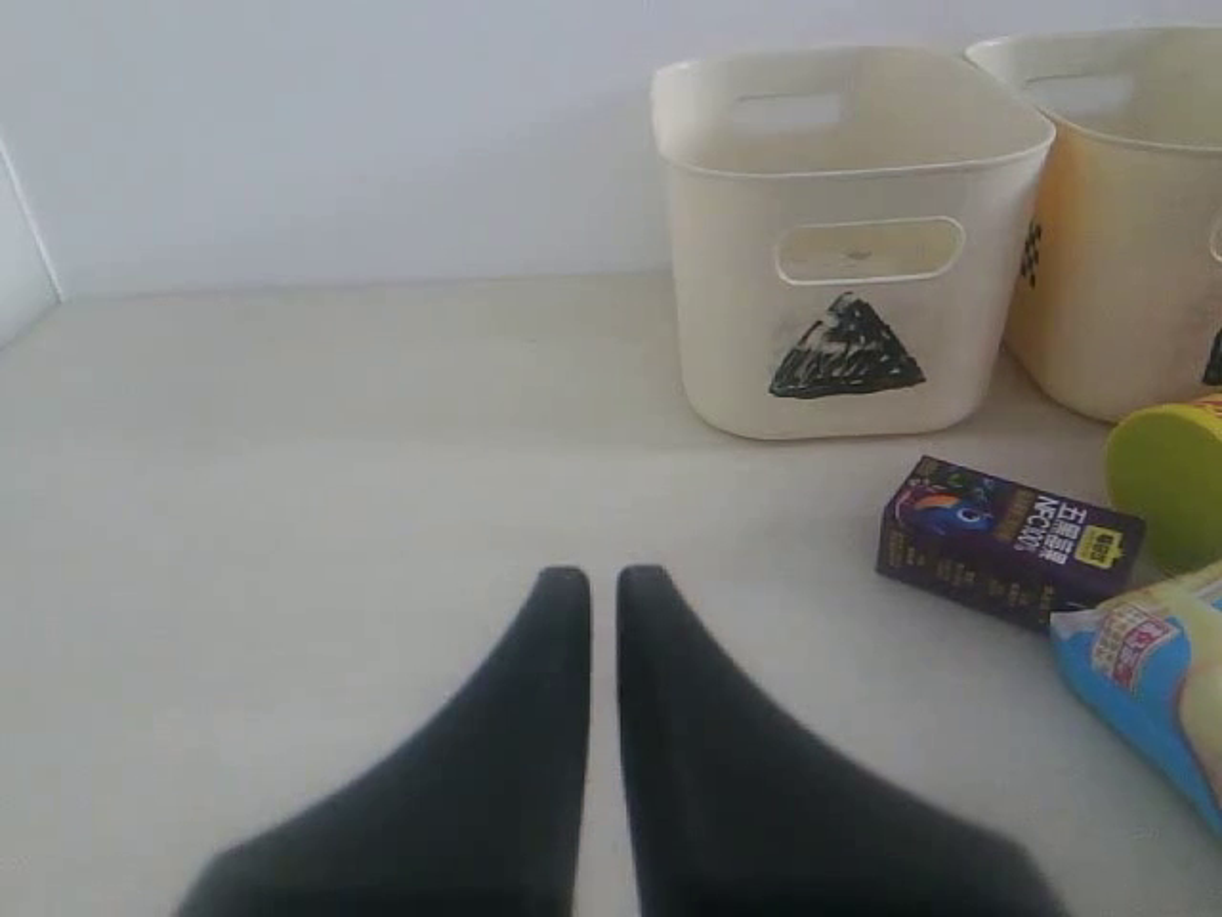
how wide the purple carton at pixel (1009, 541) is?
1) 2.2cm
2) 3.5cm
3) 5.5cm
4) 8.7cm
3)
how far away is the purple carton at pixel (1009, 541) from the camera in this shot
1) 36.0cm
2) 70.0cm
1)
